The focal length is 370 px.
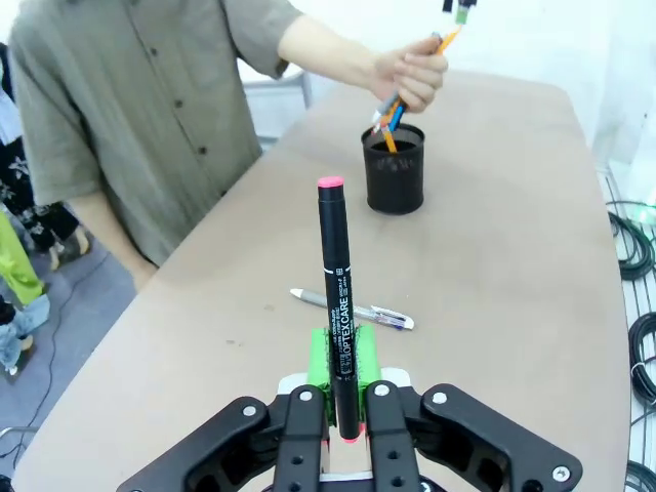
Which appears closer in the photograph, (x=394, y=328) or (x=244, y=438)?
(x=244, y=438)

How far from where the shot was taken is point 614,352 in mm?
298

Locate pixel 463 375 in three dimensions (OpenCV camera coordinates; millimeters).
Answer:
(128, 117, 321)

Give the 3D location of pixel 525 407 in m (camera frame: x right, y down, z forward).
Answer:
(0.180, 0.142, 0.285)

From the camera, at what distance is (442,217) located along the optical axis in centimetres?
47.5

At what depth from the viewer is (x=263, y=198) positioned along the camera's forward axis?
22.09 inches

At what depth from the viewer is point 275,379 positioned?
0.345m

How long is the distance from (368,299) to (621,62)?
174.4 centimetres

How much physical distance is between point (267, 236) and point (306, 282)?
10.4cm

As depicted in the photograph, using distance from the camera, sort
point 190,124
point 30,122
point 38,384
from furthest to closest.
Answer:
point 38,384, point 190,124, point 30,122

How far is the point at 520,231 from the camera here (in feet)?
1.440

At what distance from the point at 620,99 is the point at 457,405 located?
1947mm

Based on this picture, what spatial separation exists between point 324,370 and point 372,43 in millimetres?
1960

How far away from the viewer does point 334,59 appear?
0.504 metres

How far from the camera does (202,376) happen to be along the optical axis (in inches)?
14.03

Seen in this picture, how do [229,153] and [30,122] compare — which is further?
[229,153]

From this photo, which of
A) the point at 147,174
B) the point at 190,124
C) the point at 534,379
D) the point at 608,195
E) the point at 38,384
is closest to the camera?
the point at 534,379

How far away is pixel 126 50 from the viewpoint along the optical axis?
447 mm

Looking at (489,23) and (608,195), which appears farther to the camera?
(489,23)

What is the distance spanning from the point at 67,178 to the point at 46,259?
2.147 m

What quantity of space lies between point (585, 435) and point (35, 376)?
2.083 metres

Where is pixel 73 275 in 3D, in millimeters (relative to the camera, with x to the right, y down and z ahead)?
(-1515, 142, 1850)

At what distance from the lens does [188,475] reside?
0.229 feet
